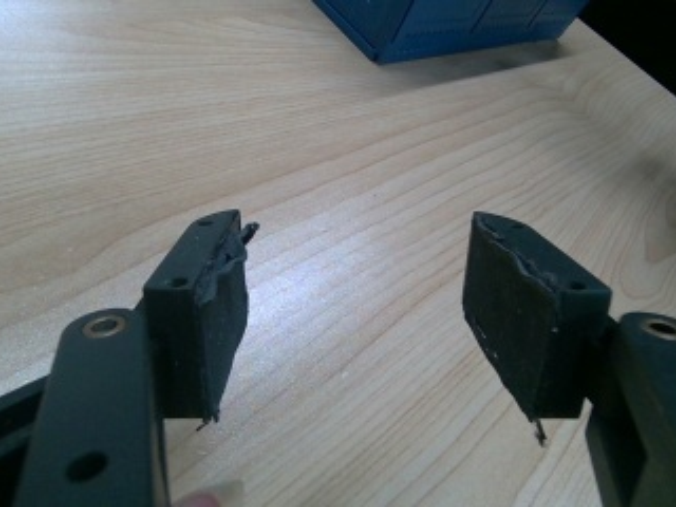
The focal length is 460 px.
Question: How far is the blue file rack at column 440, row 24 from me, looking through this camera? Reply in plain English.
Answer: From the viewpoint of this photo, the blue file rack at column 440, row 24 is 27.7 cm away.

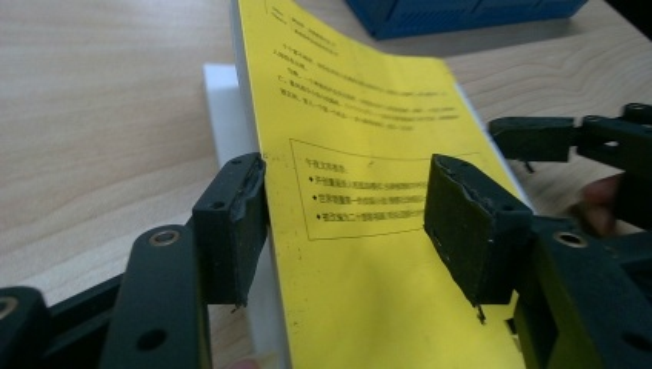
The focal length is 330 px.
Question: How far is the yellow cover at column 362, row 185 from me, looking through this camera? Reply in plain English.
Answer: From the viewpoint of this photo, the yellow cover at column 362, row 185 is 11.4 cm away.

